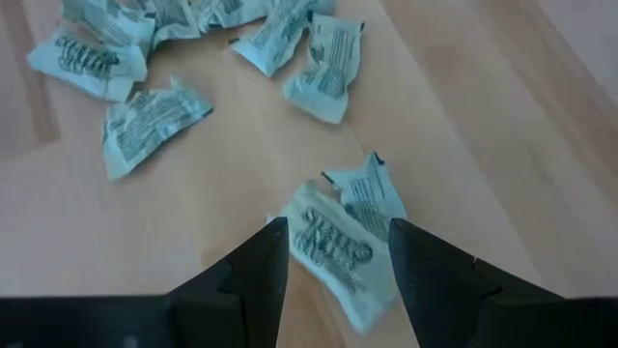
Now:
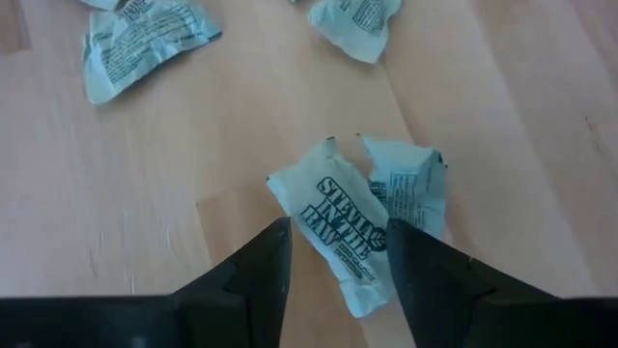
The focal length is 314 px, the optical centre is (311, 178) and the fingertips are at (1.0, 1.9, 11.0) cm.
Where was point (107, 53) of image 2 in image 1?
[121, 137]
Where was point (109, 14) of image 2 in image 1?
[121, 106]
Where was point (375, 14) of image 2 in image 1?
[336, 83]
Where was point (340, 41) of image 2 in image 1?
[309, 108]
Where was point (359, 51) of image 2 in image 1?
[326, 114]
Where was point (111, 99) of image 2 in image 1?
[126, 174]
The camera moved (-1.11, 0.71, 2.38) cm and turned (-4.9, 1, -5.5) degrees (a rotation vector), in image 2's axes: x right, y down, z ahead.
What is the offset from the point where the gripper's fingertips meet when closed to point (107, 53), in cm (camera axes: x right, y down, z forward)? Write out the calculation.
Same point in image 1: (121, 137)
Lens distortion: small
Without the rotation = (121, 137) rotated by (4.9, -1, 5.5) degrees = (116, 90)
Disparity in y = 90 − 53 = 37 px
Pixels from centre = 90 − 178 = -88 px
Depth = (focal length × move down − pixels from centre × move ahead) / disparity = (314 × 0.71 − (-88) × 2.38) / 37 = (222.94 − (-209.44)) / 37 = 432.38 / 37 = 11.7 cm
Right of the camera = (x − centre x) × depth / focal length = (107 − 311) × 11.7 / 314 = -7.6 cm
Down from the camera = (y − centre y) × depth / focal length = (53 − 178) × 11.7 / 314 = -4.7 cm
From the fingertips = (right, down, depth) − fingertips = (-7.6, -4.7, 11.7) − (1.0, 1.9, 11.0) = (-8.6, -6.6, 0.7) cm
Between the fingers? no
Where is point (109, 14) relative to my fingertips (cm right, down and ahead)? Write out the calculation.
Same point in image 1: (121, 106)
Lens distortion: small
Without the rotation = (121, 106) rotated by (4.9, -1, 5.5) degrees = (118, 57)
Disparity in y = 57 − 14 = 43 px
Pixels from centre = 57 − 178 = -121 px
Depth = (focal length × move down − pixels from centre × move ahead) / disparity = (314 × 0.71 − (-121) × 2.38) / 43 = (222.94 − (-287.98)) / 43 = 510.92 / 43 = 11.9 cm
Right of the camera ≈ -7.8 cm
Down from the camera ≈ -6.3 cm
From the fingertips = (right, down, depth) − fingertips = (-7.8, -6.3, 11.9) − (1.0, 1.9, 11.0) = (-8.8, -8.2, 0.9) cm
Between the fingers? no
